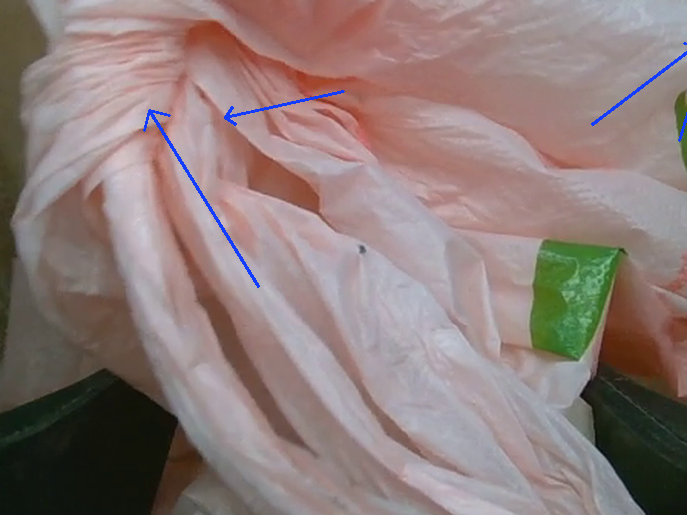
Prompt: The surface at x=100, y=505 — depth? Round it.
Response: 11 centimetres

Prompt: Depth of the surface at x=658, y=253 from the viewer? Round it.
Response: 11 centimetres

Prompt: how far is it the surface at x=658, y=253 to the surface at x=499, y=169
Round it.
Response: 3 centimetres

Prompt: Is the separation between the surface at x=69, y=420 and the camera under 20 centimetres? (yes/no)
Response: yes

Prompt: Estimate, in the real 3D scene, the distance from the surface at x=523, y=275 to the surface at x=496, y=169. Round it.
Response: 2 centimetres

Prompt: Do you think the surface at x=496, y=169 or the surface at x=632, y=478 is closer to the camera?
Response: the surface at x=632, y=478

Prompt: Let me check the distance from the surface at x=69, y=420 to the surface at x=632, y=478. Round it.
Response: 9 centimetres

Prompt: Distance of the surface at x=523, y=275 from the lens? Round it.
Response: 11 centimetres

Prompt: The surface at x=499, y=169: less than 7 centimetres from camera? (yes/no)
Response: no

